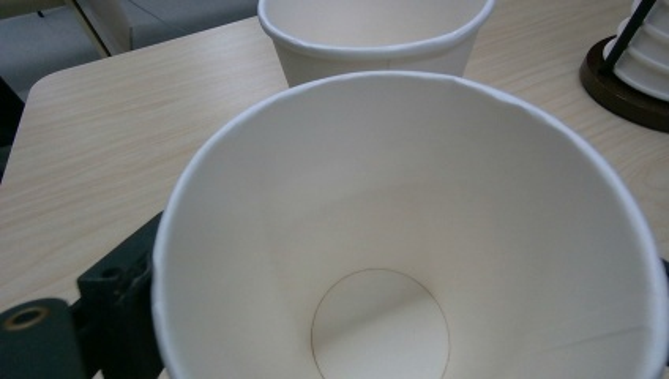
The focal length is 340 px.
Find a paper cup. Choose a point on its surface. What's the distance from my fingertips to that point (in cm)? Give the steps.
Where the fingertips would meet: pixel (363, 212), depth: about 11.4 cm
Paper cup: pixel (338, 37), depth: about 17.1 cm
Ahead = object depth - fingertip depth = 17.1 - 11.4 = 5.7 cm
Right of the fingertips: about -0.8 cm
Down from the fingertips: about -8.4 cm
Straight-line distance = sqrt(ahead^2 + right^2 + down^2) = sqrt(5.7^2 + (-0.8)^2 + (-8.4)^2) = 10.2 cm
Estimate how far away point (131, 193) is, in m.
0.219
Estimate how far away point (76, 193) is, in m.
0.224
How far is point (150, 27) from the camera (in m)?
1.792
